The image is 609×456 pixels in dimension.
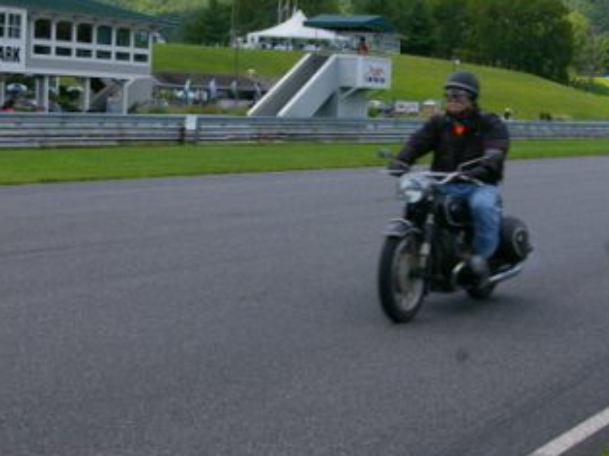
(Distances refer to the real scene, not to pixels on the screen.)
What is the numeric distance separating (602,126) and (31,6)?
1086 inches

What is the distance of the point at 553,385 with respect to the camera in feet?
22.9

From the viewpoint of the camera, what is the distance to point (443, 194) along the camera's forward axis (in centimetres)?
907

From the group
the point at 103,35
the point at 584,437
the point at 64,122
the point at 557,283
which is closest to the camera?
the point at 584,437

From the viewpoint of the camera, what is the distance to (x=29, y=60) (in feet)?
154

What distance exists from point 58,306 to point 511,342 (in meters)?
3.25

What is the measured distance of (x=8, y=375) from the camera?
6440mm

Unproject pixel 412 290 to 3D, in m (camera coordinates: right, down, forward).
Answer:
(0.81, 0.47, 8.75)

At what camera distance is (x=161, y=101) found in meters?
64.7

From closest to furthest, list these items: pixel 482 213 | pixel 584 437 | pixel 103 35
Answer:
pixel 584 437 → pixel 482 213 → pixel 103 35

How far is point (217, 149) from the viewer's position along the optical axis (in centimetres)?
3163

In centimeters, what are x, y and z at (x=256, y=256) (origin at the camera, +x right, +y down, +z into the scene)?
(-48, 28, 1157)

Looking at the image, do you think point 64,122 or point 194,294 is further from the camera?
point 64,122

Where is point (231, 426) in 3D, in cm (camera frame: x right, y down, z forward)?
(-36, 96, 572)

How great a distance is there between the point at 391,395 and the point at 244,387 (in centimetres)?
82

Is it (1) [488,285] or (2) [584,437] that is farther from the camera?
(1) [488,285]

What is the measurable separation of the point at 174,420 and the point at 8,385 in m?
1.05

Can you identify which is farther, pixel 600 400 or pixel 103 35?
pixel 103 35

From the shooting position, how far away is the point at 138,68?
5238 centimetres

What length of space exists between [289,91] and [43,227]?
133 feet

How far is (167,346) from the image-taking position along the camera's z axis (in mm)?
7353

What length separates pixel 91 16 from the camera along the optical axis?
161 ft

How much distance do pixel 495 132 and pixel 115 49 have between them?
43.5 m
